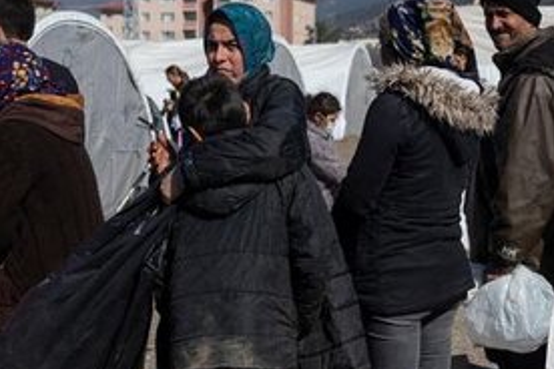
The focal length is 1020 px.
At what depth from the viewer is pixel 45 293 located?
10.7ft

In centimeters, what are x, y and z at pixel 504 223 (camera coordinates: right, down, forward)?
(85, 15, 380)

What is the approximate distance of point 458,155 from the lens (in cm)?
348

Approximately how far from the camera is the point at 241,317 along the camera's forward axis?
3.04m

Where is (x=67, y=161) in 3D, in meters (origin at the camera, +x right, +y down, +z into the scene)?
(-0.73, -0.08, 3.58)

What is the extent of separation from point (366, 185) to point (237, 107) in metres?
0.58

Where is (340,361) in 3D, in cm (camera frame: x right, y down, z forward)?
(20, 57, 327)

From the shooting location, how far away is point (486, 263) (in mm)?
3883

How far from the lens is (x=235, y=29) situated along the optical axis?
337cm

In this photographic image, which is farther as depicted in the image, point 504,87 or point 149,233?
point 504,87

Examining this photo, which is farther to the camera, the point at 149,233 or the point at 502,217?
the point at 502,217

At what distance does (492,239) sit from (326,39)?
7380cm

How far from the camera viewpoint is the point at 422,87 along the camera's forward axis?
3347 millimetres

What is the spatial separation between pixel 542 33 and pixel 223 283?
180 centimetres

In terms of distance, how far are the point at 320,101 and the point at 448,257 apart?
163 inches

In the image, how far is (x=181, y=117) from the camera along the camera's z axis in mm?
3098

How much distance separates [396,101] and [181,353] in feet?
3.58

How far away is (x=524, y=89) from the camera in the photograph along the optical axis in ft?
12.8

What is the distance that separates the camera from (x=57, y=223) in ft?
11.8

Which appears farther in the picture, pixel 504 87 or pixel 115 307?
pixel 504 87

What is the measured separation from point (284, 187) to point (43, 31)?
22.8 feet
